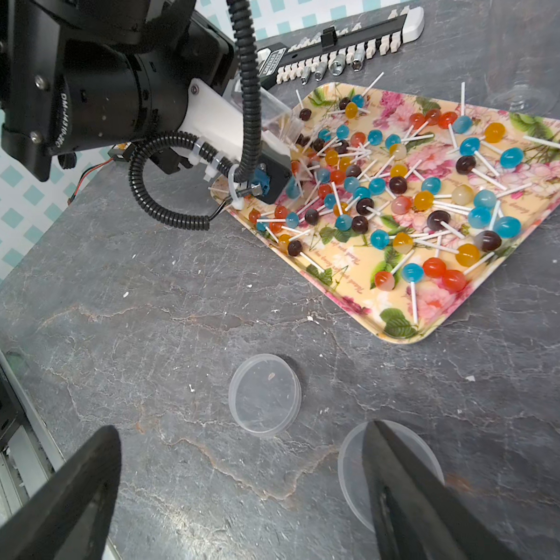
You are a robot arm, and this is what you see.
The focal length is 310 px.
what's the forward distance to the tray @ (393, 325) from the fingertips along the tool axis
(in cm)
About 12.6 centimeters along the axis.

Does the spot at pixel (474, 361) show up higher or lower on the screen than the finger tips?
The spot at pixel (474, 361) is higher in the photo.

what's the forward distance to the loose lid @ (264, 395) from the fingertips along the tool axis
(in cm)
About 11.6 centimeters along the axis.

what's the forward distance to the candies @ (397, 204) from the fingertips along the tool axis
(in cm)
About 20.1 centimeters along the axis.

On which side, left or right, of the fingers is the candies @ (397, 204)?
Hmm, right.

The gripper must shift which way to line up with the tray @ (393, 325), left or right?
I'm going with right.

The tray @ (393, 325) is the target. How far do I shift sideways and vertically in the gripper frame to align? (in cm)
To line the gripper up with the tray @ (393, 325) in its own frame, it should move 11.1 centimeters to the right and 4.6 centimeters down.

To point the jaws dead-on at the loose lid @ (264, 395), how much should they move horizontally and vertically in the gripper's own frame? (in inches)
Shift 0.8 inches to the right and 4.0 inches down.

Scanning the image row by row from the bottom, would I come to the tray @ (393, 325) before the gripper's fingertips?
No.

